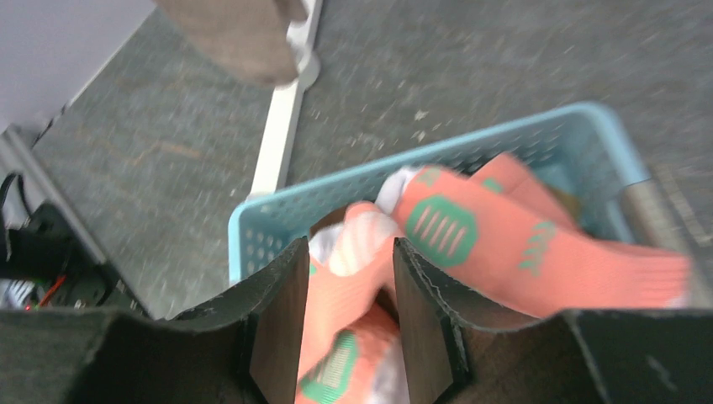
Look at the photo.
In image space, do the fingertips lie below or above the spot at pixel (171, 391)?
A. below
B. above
B.
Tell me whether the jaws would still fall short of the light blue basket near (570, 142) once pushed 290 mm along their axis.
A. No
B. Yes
A.
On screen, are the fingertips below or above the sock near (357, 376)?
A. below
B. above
B.
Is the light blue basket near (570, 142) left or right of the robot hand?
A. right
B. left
A.
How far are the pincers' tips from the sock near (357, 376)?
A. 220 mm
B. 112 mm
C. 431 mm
B.
